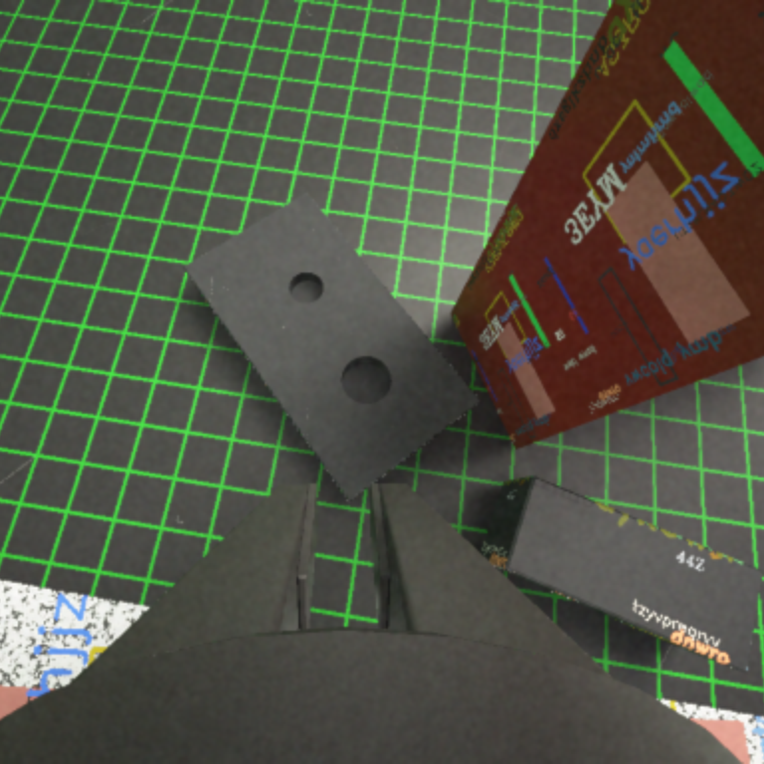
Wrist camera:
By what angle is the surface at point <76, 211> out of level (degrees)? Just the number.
0
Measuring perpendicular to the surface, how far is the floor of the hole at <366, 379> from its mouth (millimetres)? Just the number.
8
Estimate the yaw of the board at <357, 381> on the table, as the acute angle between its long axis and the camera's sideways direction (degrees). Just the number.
53
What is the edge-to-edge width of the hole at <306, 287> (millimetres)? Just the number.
13
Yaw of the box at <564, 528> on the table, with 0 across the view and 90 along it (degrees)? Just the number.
22
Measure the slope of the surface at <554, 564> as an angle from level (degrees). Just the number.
0
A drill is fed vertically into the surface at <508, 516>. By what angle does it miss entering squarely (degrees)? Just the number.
90
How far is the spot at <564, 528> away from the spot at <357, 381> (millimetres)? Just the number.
81
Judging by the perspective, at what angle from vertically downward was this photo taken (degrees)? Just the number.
17
